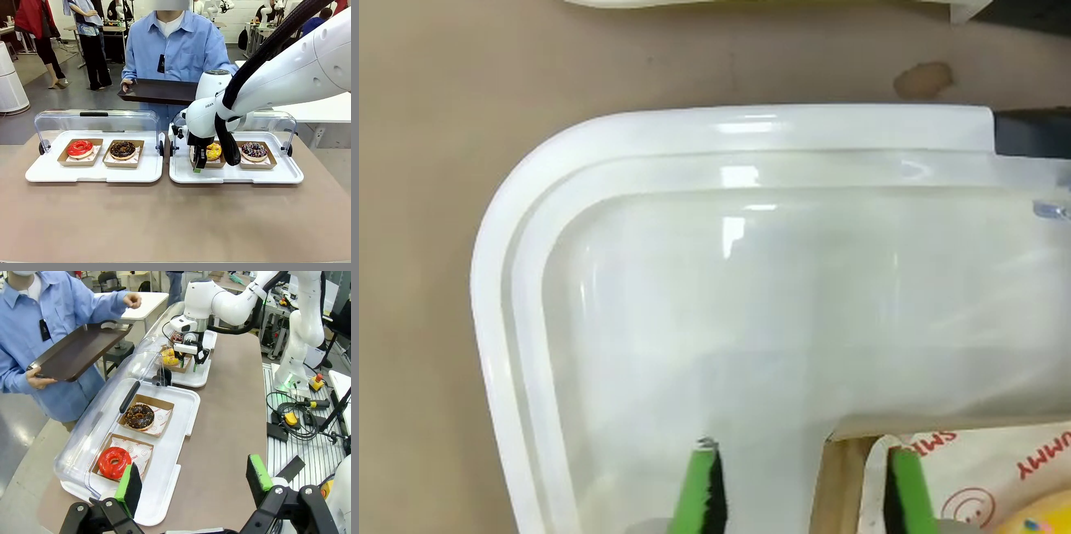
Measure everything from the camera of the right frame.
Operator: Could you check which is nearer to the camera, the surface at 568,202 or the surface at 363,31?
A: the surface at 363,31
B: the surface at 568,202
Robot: B
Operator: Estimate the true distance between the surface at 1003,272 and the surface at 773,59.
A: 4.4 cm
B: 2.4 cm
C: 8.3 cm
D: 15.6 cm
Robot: C
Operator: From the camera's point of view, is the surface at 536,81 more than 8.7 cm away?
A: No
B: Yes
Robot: B
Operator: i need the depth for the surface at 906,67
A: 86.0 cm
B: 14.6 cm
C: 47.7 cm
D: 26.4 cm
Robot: B
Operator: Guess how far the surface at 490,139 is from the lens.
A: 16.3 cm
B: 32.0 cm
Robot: A
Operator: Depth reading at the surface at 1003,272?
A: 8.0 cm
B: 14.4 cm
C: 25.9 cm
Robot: B
